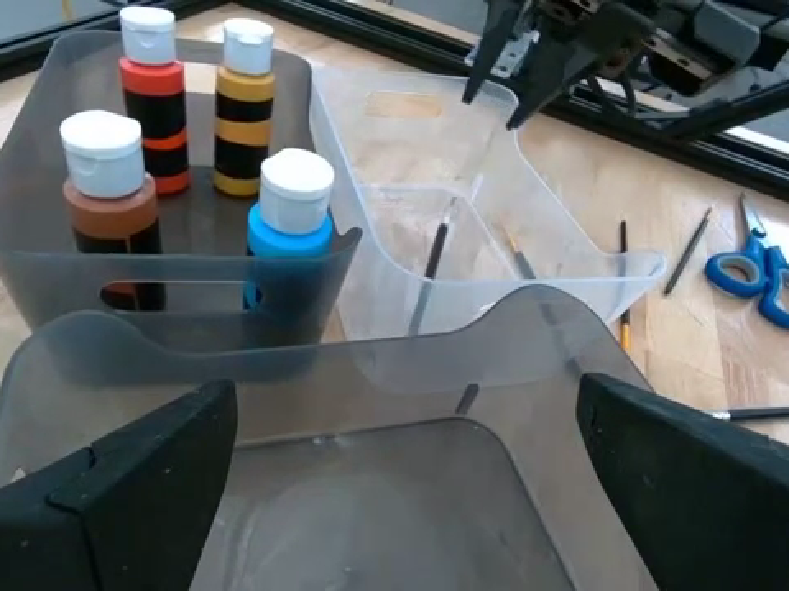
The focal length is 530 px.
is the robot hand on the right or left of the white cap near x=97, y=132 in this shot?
right
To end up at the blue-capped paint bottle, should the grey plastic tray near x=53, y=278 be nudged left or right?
right
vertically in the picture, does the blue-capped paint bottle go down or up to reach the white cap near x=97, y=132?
up
